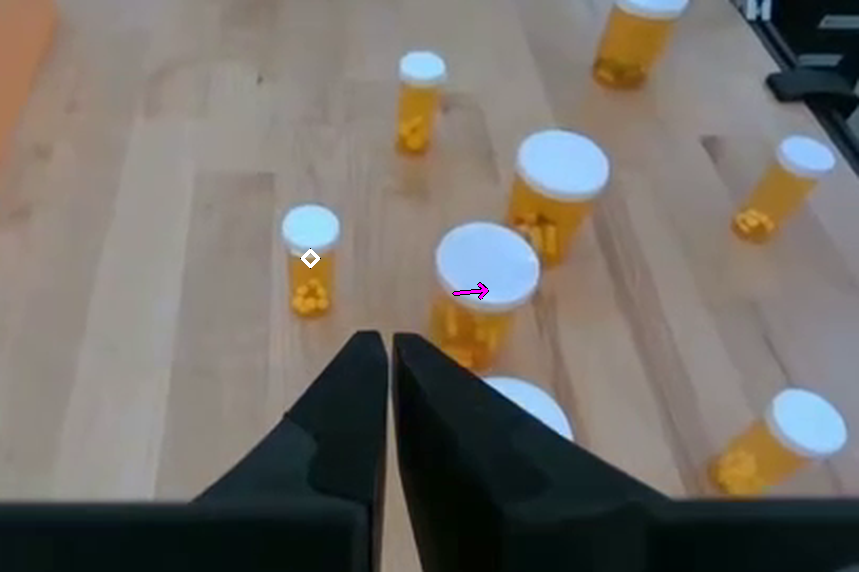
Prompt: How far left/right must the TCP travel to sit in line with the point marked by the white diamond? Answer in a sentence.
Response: To line the gripper up with the point marked by the white diamond, it needs to move 0.7 inches to the left.

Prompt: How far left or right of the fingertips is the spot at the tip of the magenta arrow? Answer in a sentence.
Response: The left-right offset of the spot at the tip of the magenta arrow with respect to the end effector is 2.2 inches to the right.

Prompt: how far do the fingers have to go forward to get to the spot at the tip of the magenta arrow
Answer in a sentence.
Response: Measured along the approach axis, the fingertips are short of the spot at the tip of the magenta arrow by 6.6 inches.

